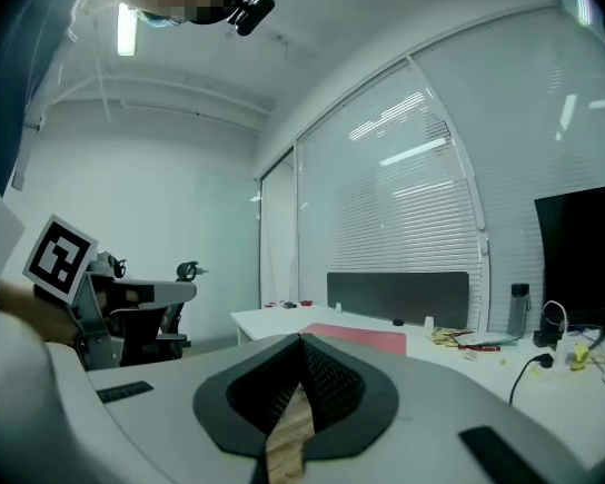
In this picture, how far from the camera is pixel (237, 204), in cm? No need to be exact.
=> 216
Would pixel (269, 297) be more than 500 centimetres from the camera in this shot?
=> Nope
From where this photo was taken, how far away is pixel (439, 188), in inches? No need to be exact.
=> 25
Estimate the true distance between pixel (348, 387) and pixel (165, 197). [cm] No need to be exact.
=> 233
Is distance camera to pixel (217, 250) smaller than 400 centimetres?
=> Yep
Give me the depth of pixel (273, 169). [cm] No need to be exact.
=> 224
